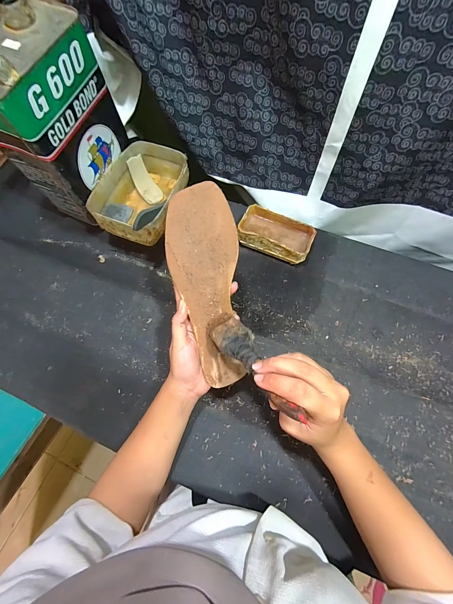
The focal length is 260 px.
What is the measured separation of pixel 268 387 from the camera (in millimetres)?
224

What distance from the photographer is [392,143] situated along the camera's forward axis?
43.9cm

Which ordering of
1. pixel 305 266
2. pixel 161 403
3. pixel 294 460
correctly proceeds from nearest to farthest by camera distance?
pixel 161 403, pixel 294 460, pixel 305 266

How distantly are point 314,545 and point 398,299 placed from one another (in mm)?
371

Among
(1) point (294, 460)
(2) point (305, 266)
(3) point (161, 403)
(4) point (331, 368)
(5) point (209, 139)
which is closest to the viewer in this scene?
(3) point (161, 403)

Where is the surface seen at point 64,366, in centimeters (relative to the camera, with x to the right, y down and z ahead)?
(-25.1, 10.1, 41.0)

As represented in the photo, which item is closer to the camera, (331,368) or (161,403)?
(161,403)

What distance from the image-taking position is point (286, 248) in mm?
432

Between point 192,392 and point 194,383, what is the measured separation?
0.041 ft

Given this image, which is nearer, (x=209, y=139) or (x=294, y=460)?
(x=294, y=460)

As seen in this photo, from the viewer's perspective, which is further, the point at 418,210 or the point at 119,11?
the point at 418,210

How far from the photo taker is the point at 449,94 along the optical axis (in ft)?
1.22

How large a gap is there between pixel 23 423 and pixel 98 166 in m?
0.60

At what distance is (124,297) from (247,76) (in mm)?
433

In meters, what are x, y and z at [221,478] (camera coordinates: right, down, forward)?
(-0.007, 0.234, 0.351)

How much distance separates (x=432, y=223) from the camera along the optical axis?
589 millimetres

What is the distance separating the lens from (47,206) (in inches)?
21.35

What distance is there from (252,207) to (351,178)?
0.693ft

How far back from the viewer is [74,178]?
0.40 metres

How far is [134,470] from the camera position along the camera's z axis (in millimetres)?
308

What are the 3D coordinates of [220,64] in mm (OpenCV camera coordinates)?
(-11, -406, 453)

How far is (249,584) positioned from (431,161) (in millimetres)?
636

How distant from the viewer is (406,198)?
1.825 feet
